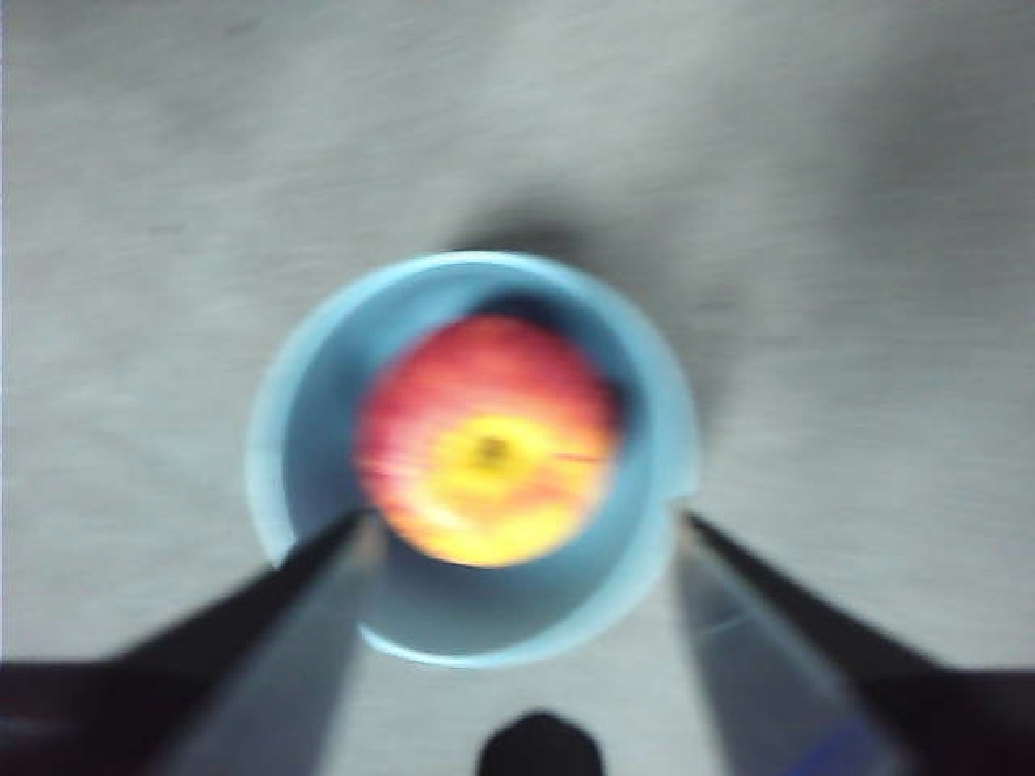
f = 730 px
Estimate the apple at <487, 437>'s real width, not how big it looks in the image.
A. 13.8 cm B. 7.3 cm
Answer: B.
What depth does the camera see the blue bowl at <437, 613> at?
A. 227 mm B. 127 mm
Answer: A.
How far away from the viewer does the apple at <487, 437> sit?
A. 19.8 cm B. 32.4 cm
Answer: A.
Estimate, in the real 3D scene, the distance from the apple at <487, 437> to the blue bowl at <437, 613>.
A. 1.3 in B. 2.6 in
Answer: B.
